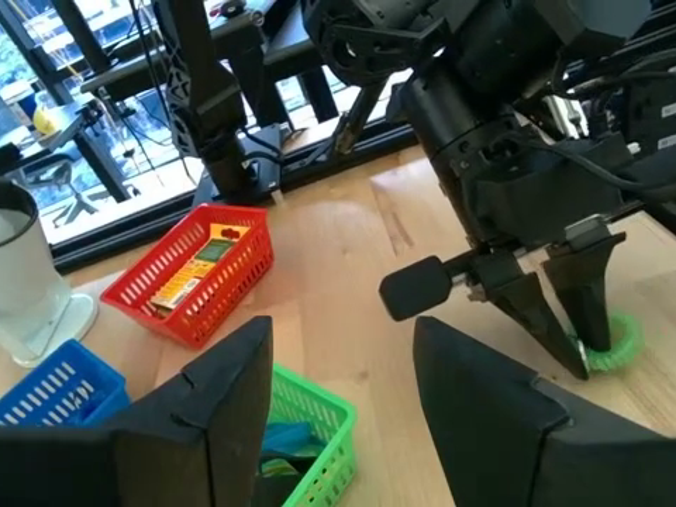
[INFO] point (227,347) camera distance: 84 millimetres
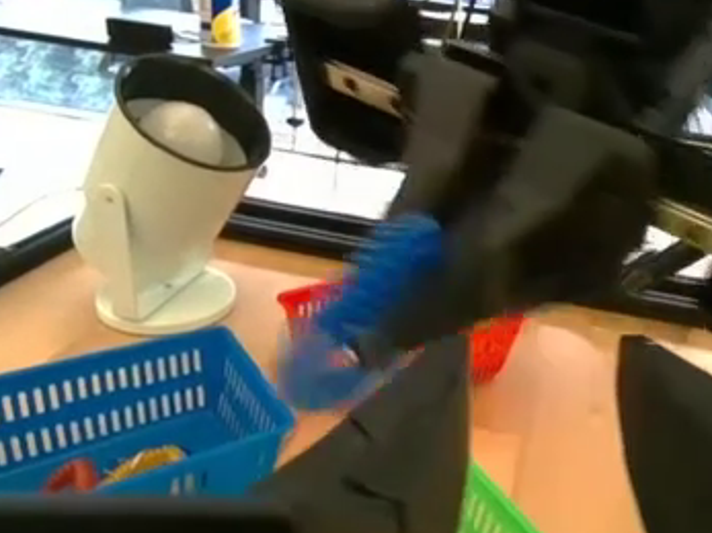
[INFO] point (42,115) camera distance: 3603 millimetres
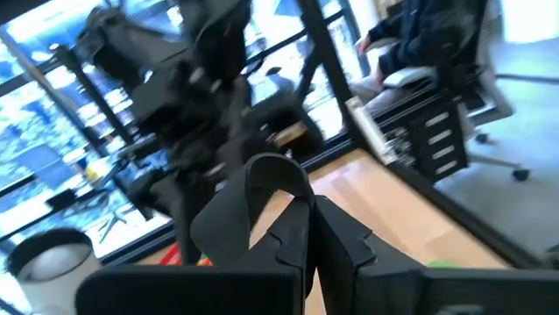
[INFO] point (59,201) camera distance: 1774 millimetres
